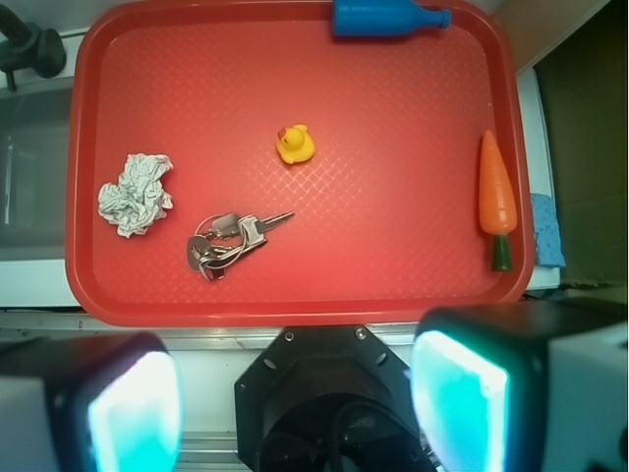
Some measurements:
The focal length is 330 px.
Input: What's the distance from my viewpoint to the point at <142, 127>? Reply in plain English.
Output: About 290 mm.
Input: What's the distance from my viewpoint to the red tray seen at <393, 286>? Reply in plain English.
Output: About 289 mm.
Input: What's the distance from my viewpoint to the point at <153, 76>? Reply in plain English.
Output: About 293 mm.
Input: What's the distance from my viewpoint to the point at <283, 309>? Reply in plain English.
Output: About 280 mm.
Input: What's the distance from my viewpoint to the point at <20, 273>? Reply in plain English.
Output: About 282 mm.
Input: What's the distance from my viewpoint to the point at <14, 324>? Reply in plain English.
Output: About 278 mm.
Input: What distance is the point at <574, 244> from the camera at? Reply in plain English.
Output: I'd say 284 mm.
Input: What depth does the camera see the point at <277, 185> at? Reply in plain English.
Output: About 290 mm from the camera.
